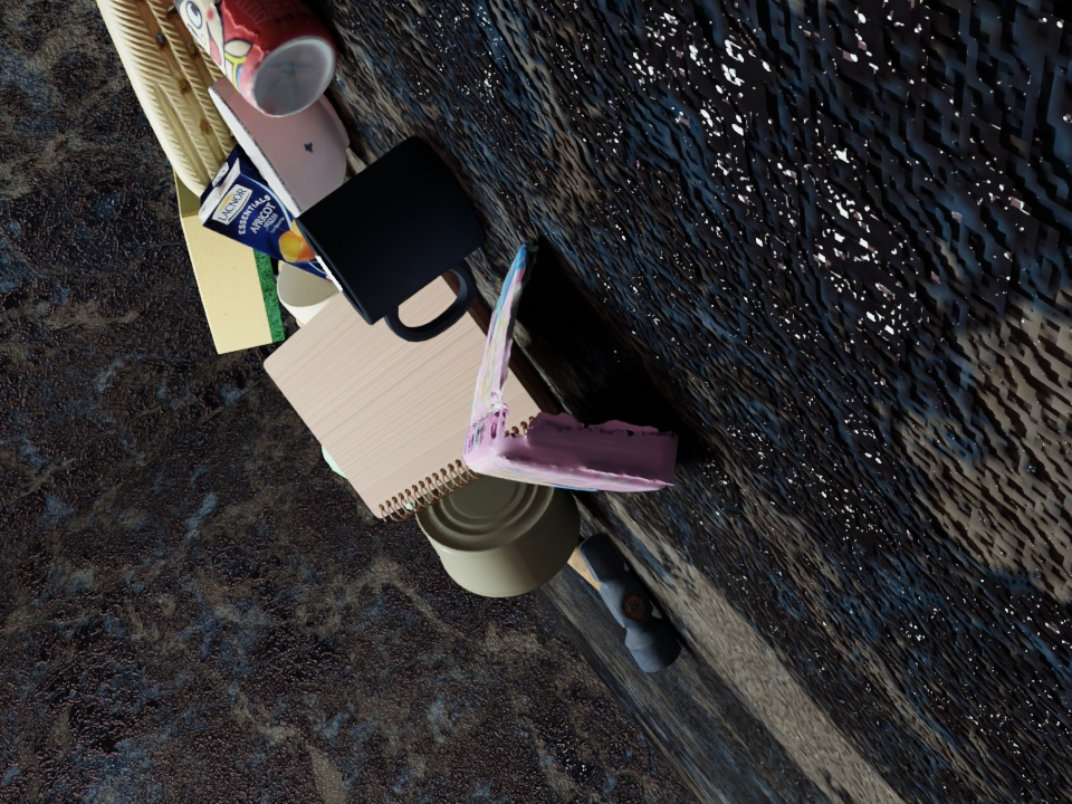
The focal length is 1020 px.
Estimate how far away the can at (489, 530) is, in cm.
86.7
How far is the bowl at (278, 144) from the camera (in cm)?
72.3
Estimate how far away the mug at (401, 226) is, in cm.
56.9
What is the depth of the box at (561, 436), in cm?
56.1
